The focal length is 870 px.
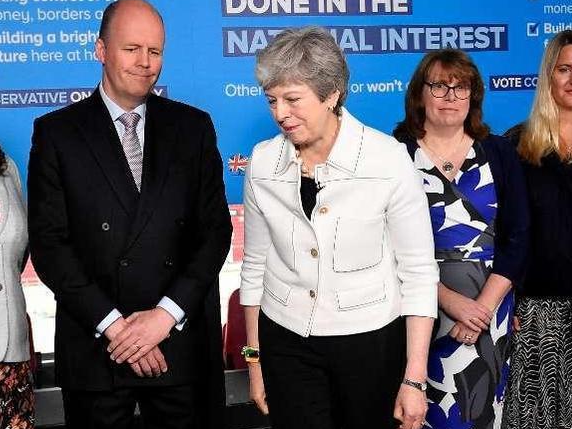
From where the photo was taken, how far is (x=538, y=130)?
9.06 ft

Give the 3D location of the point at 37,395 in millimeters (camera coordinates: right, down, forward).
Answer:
(-1092, 796, 3775)

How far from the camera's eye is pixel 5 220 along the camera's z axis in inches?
84.8

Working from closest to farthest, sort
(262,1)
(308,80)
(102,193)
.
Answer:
(308,80) < (102,193) < (262,1)

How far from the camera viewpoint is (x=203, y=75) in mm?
3849

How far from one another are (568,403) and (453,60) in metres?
1.17

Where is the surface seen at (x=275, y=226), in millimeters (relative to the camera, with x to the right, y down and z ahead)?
(-24, 27, 1944)

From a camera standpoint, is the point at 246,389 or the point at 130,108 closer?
the point at 130,108

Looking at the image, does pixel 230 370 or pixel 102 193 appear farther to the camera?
pixel 230 370

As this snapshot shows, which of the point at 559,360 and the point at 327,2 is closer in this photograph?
the point at 559,360

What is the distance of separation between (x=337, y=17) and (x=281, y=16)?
0.86 ft

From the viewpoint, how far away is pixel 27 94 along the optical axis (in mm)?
3628

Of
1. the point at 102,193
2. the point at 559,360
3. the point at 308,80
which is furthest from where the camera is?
the point at 559,360

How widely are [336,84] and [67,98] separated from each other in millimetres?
2107

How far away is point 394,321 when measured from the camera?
1931mm

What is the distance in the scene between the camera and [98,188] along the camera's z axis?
215 cm

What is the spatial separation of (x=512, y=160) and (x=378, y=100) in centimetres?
167

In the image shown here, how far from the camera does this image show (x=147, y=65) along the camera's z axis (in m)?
2.18

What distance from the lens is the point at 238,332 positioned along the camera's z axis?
161 inches

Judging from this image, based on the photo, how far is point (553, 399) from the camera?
2.81 meters

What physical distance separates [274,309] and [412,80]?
87 centimetres

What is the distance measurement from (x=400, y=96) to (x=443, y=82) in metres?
1.71

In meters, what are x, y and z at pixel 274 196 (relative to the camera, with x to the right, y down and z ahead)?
(-0.03, -0.04, 1.96)
